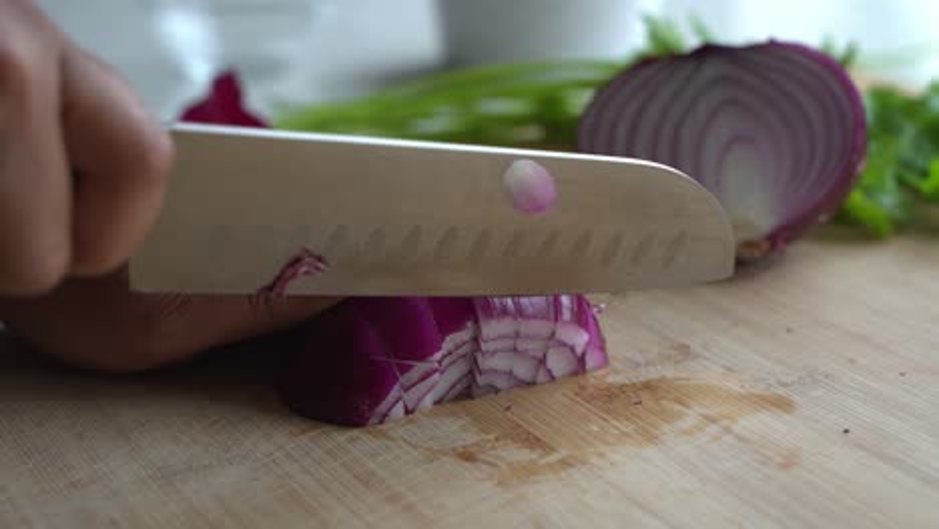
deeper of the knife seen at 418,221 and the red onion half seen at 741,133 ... red onion half
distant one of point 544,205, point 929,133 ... point 929,133
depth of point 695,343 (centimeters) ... 52.9
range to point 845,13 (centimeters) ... 82.3
